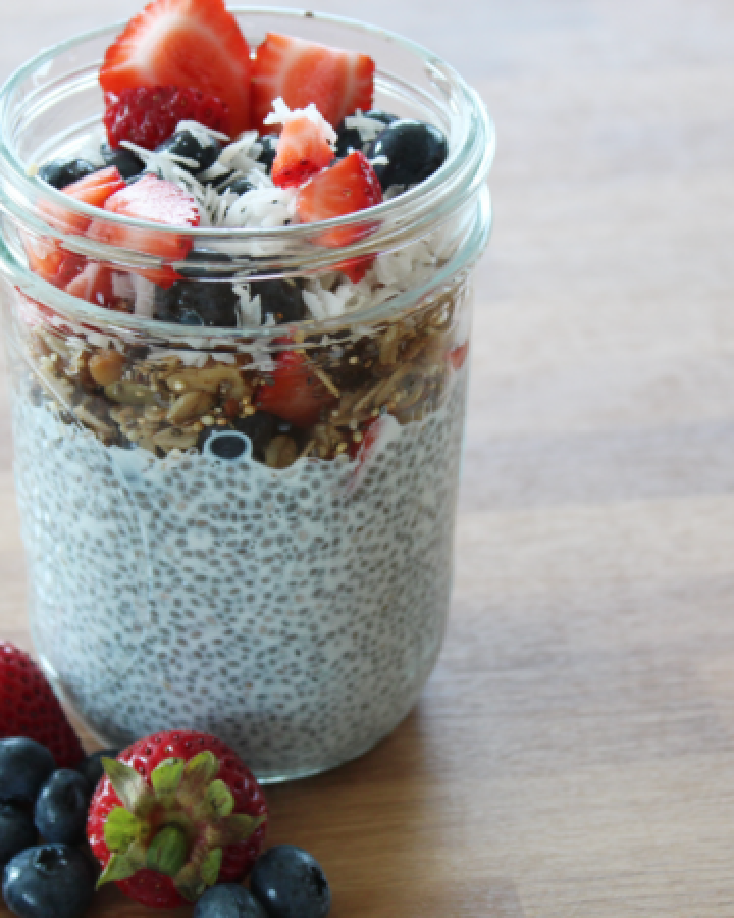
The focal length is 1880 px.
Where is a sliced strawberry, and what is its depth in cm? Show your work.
Location: (341, 202)
Edge pixels: (341, 270), (343, 160)
Span in the image = sqrt((343 - 341)^2 + (270 - 160)^2) = 110 px
Physical span: about 2.0 cm
Distance = focal length * physical span / span in the image = 1880 * 2.0 / 110 = 34.2 cm
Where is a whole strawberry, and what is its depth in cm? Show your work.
Location: (176, 819)
Edge pixels: (102, 865), (249, 772)
Span in the image = sqrt((249 - 102)^2 + (865 - 772)^2) = 174 px
Physical span: about 3.4 cm
Distance = focal length * physical span / span in the image = 1880 * 3.4 / 174 = 36.7 cm
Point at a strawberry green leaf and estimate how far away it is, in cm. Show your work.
Location: (129, 786)
Edge pixels: (107, 759), (147, 810)
Span in the image = sqrt((147 - 107)^2 + (810 - 759)^2) = 65 px
Physical span: about 1.2 cm
Distance = focal length * physical span / span in the image = 1880 * 1.2 / 65 = 34.7 cm
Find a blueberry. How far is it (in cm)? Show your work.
Location: (198, 304)
Edge pixels: (155, 302), (235, 307)
Span in the image = sqrt((235 - 155)^2 + (307 - 302)^2) = 80 px
Physical span: about 1.4 cm
Distance = focal length * physical span / span in the image = 1880 * 1.4 / 80 = 32.9 cm
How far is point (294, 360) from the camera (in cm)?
34.7
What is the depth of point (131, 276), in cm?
34.4
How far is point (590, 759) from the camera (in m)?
0.419
